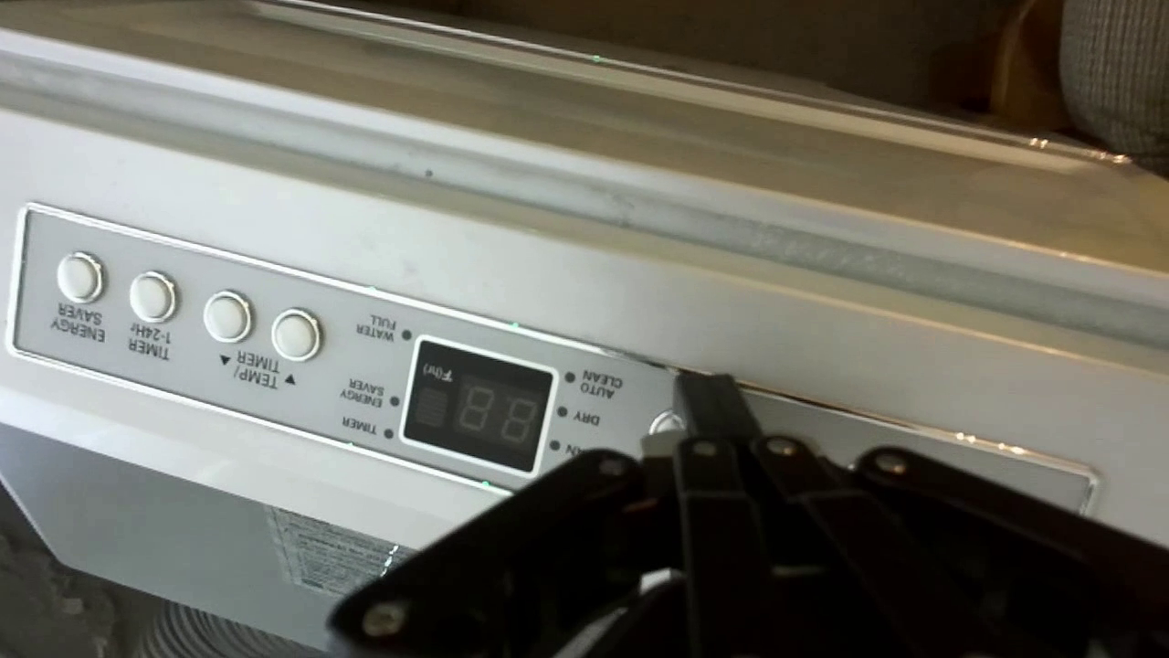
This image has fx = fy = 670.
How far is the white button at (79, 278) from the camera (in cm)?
20.1
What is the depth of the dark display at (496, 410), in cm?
19.9
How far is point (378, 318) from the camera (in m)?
0.19
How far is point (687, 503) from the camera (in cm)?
10.3
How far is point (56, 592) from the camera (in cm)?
110.3
